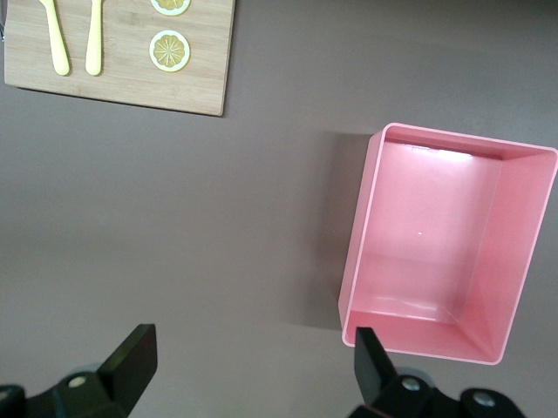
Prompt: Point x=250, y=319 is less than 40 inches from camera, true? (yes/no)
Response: yes

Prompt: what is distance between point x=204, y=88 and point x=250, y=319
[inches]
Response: ~15.3 inches

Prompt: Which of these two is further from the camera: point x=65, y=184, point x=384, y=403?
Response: point x=65, y=184

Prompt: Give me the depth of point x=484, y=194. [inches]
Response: ~21.6 inches

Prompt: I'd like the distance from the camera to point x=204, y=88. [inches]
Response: ~20.1 inches

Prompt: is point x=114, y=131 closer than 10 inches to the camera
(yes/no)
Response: no

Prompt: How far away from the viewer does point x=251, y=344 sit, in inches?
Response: ~23.5 inches

